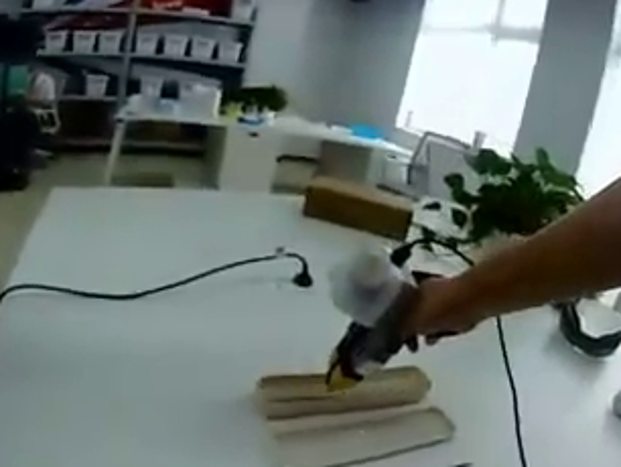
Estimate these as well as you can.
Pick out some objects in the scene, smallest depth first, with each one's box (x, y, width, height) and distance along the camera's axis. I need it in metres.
beige rectangular tray: [256, 365, 174, 55], 0.507 m
green potted plant: [444, 148, 138, 100], 1.051 m
brown cardboard box: [302, 177, 110, 63], 1.142 m
gray office chair: [406, 132, 71, 67], 3.507 m
white storage bin: [73, 30, 24, 25], 4.161 m
white storage bin: [97, 30, 27, 25], 4.269 m
white storage bin: [162, 35, 27, 24], 4.547 m
white storage bin: [189, 37, 28, 24], 4.671 m

